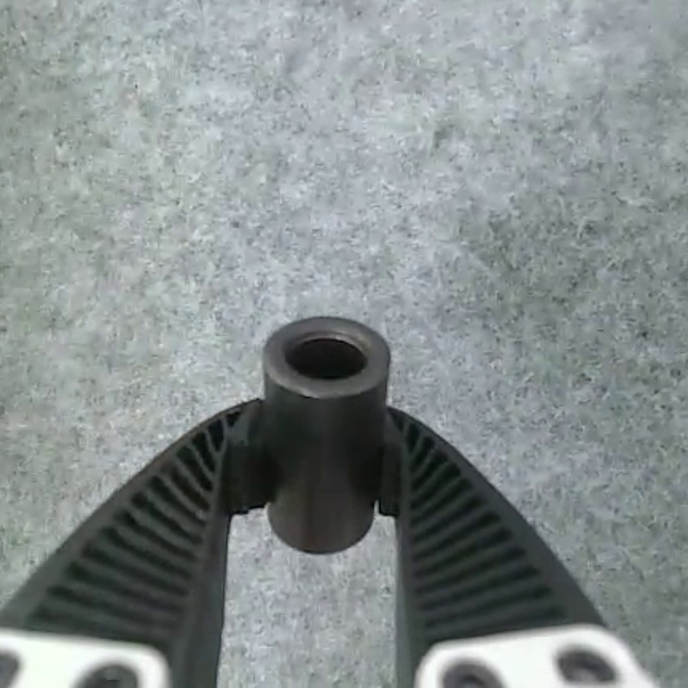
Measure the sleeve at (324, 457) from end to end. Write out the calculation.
Real size ≈ 4.2 cm
Opposite edges: (322, 553), (327, 318)
Apparent size = √((327 − 322)² + (553 − 318)²) = 235 px
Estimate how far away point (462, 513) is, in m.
0.102
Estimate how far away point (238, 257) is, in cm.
22.7
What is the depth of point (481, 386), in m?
0.204
